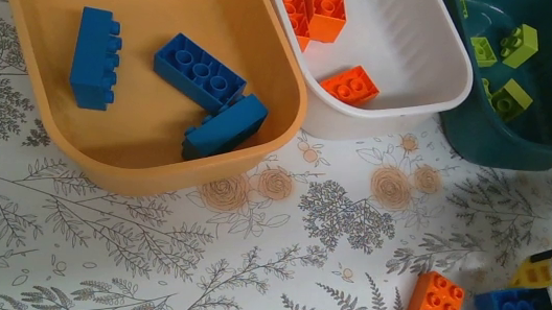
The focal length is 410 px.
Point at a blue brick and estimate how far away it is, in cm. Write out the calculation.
Position in the image: (98, 41)
Edges: (88, 107), (104, 10)
Size in the image = sqrt((104 - 88)^2 + (107 - 10)^2) = 98 px
Physical size: about 7.0 cm
Distance from the camera = focal length * physical size / size in the image = 410 * 7.0 / 98 = 29.3 cm
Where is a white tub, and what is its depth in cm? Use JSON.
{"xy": [398, 34], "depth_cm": 40.5}
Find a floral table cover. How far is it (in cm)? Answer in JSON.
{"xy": [235, 306], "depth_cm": 28.3}
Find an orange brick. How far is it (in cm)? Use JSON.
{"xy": [435, 304], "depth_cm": 31.2}
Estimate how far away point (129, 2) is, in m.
0.332
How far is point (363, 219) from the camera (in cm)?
33.9
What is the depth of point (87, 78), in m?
0.267
